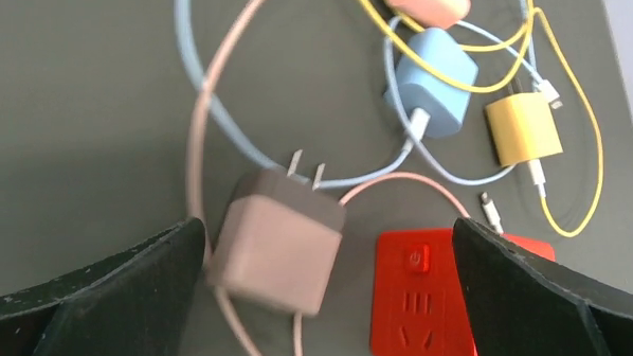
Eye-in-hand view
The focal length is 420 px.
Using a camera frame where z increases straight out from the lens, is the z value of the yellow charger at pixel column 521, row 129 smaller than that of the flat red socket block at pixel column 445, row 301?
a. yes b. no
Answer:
b
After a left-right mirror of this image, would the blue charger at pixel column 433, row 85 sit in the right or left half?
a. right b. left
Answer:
b
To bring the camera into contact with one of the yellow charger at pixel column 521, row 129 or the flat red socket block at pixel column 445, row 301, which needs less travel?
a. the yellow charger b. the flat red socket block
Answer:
b
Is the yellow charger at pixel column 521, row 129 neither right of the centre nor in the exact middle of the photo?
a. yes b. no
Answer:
b
